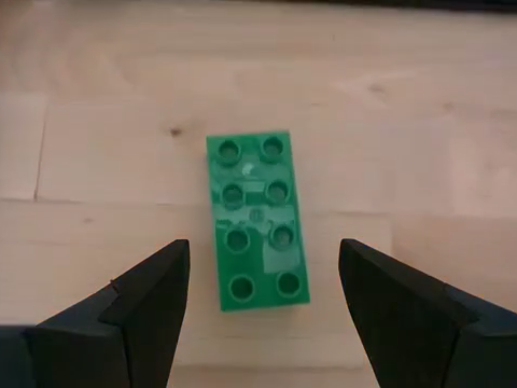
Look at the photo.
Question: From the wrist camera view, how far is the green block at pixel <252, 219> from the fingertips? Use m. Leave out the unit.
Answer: 0.024

